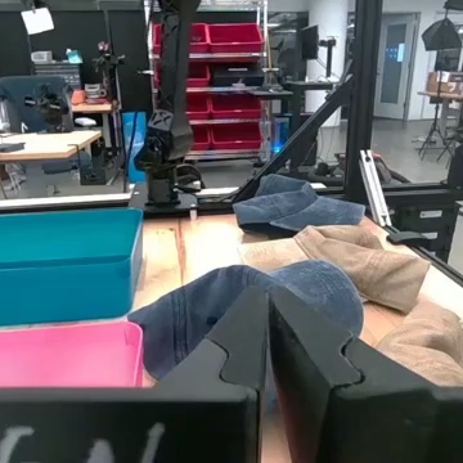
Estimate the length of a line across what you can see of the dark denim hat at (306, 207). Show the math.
Real size ≈ 19.8 cm
Endpoints: (243, 200), (363, 215)
Apparent size = √((363 − 243)² + (215 − 200)²) = 121 px
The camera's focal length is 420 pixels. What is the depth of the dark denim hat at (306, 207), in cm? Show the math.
Distance = focal length × real size / apparent size = 420 × 19.8 / 121 = 68.7 cm
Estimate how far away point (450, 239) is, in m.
0.872
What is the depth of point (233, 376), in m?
0.061
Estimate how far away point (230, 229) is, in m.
0.719
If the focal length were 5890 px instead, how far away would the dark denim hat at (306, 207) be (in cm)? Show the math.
Distance = focal length × real size / apparent size = 5890 × 19.8 / 121 = 963.8 cm
